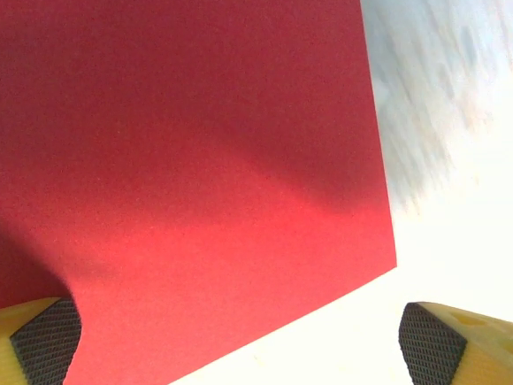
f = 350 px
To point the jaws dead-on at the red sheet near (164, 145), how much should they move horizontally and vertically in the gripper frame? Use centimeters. It's 1.8 cm left and 4.4 cm up.
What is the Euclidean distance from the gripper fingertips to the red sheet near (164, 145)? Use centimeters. About 4.9 cm straight-line.
